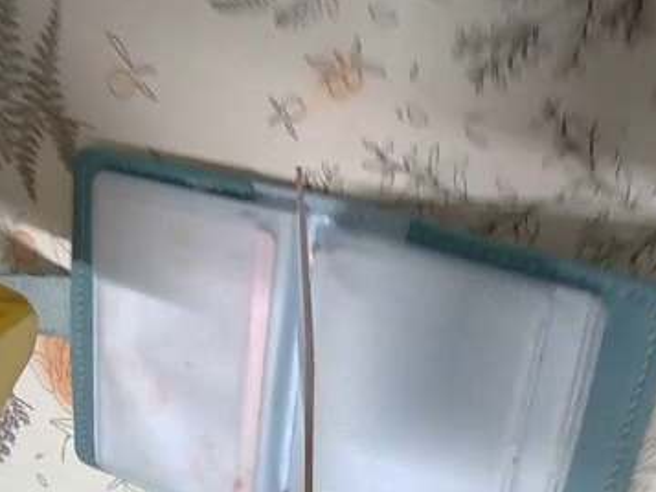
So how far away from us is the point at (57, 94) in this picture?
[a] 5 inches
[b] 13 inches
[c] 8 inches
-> [c]
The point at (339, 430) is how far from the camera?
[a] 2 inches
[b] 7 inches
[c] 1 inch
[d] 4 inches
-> [b]
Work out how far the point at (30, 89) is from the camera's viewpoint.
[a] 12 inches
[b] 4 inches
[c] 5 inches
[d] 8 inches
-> [d]
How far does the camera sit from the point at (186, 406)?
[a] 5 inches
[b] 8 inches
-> [b]
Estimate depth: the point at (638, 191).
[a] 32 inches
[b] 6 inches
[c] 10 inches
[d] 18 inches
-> [b]
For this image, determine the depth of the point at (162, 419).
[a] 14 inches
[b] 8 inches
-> [b]
